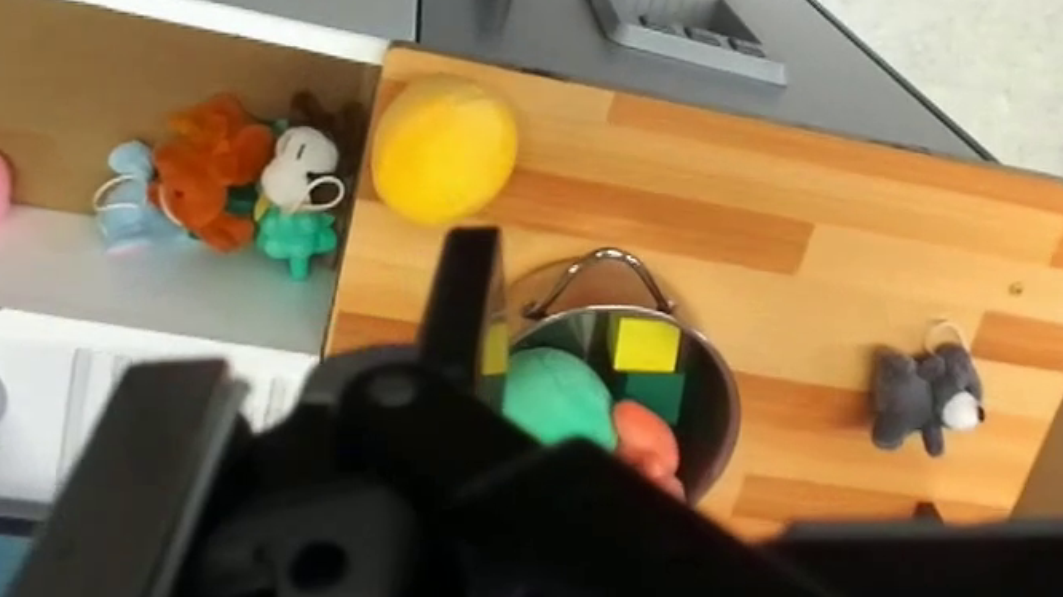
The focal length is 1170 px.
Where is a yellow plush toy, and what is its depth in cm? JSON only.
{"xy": [444, 149], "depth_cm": 50.7}
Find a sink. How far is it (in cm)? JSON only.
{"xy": [27, 74], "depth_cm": 59.2}
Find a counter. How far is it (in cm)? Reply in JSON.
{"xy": [709, 182], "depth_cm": 56.3}
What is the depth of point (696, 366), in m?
0.570
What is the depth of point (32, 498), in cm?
58.1
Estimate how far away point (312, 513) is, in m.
0.098
